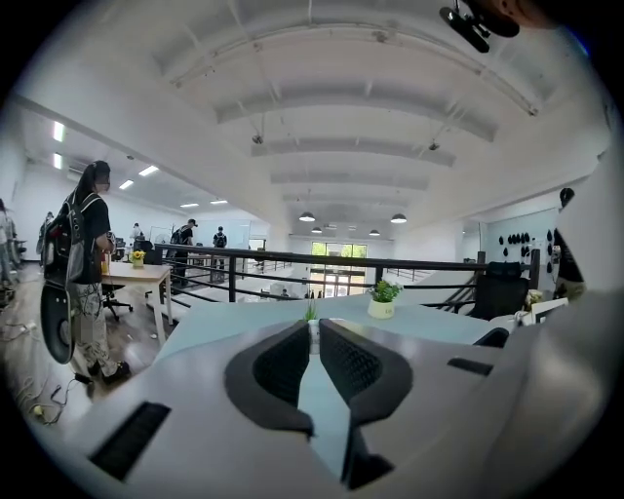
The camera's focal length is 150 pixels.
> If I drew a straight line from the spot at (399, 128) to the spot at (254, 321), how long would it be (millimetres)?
Roughly 3881 millimetres in a straight line.
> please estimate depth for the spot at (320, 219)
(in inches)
Depth: 240.6 inches.
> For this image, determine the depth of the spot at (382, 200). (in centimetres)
Around 500.8 centimetres.
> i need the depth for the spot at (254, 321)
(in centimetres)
It's about 50.6 centimetres away.
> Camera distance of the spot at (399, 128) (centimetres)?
230.6 centimetres, roughly.
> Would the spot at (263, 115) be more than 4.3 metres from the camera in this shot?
No
